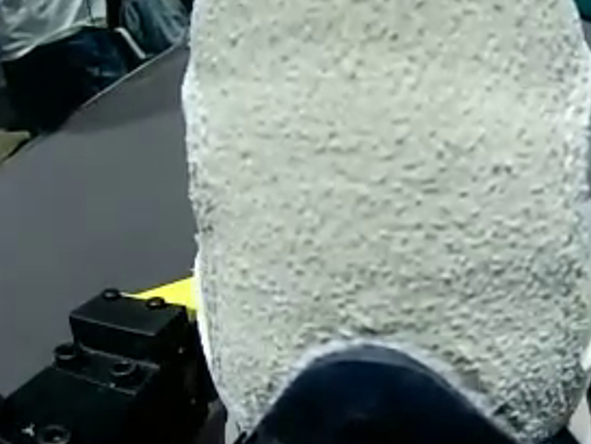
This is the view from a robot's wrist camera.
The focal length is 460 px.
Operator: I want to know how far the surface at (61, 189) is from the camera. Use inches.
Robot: 11.5 inches
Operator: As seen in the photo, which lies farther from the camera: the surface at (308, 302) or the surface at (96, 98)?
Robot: the surface at (96, 98)
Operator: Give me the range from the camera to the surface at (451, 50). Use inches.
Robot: 2.2 inches
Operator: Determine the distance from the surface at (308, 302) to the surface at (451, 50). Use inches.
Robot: 1.6 inches
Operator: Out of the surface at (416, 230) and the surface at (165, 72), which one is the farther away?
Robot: the surface at (165, 72)
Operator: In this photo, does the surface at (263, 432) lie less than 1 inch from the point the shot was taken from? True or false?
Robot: false
